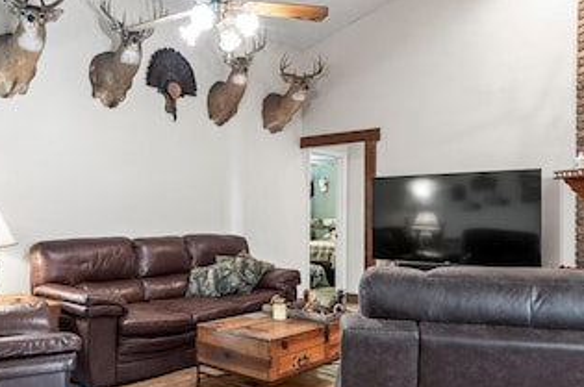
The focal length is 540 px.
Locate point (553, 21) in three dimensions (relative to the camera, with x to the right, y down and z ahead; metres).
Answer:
(2.28, -1.54, 5.30)

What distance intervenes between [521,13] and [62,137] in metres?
4.35

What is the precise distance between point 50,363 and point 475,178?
14.1ft

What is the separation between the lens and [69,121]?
4473 millimetres

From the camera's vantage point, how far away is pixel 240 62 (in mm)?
5636

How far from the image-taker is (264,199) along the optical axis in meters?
6.43

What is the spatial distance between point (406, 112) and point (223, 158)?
2.06 metres

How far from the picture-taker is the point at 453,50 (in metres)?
5.86

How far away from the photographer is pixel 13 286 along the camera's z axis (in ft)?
13.1

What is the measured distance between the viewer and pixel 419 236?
5.64 meters

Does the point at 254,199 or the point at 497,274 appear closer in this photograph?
the point at 497,274

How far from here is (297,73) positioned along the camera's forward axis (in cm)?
688

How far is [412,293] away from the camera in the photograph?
1.75 metres

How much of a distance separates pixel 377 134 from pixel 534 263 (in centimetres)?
216

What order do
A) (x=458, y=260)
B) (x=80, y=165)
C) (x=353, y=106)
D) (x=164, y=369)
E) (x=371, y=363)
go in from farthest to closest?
(x=353, y=106) > (x=458, y=260) > (x=80, y=165) > (x=164, y=369) > (x=371, y=363)

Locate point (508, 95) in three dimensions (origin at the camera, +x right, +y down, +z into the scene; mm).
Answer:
(2009, -926, 5542)

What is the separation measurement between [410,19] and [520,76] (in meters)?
1.33

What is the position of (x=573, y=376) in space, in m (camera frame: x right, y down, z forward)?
(0.75, 0.50, 1.60)

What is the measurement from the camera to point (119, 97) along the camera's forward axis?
477 centimetres

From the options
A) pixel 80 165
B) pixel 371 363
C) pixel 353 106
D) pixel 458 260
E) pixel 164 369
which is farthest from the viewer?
pixel 353 106

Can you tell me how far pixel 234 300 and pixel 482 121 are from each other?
10.0ft

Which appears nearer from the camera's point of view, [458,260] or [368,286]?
[368,286]

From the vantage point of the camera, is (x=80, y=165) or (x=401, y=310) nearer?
(x=401, y=310)
